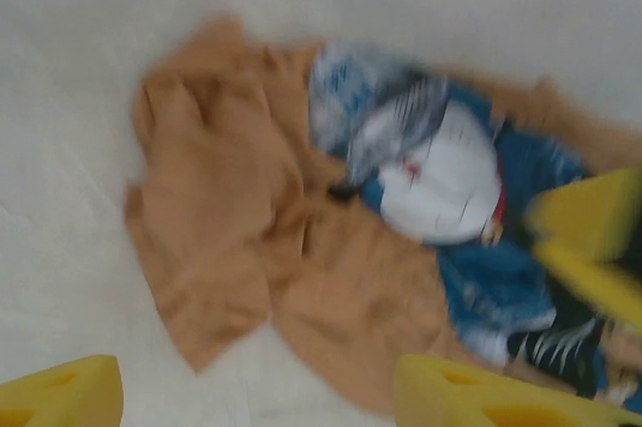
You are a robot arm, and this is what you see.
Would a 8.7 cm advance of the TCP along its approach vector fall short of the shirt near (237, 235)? Yep
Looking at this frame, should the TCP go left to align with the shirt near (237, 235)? Yep
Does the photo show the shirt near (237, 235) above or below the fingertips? Above
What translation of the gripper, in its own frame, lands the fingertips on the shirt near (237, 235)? 1.0 cm to the left / 6.7 cm down / 17.2 cm forward
